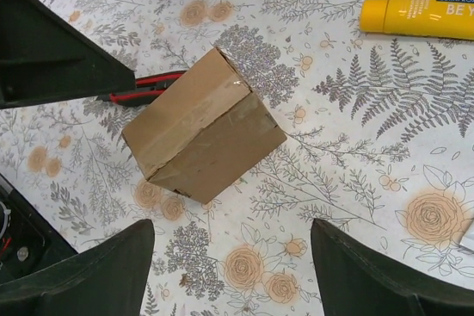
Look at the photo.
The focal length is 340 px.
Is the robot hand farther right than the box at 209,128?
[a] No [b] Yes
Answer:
b
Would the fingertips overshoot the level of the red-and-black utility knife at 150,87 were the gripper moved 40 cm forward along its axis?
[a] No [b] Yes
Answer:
b
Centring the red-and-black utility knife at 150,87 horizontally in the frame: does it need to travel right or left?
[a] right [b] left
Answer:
a
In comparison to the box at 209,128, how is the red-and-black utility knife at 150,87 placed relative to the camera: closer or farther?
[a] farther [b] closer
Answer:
a
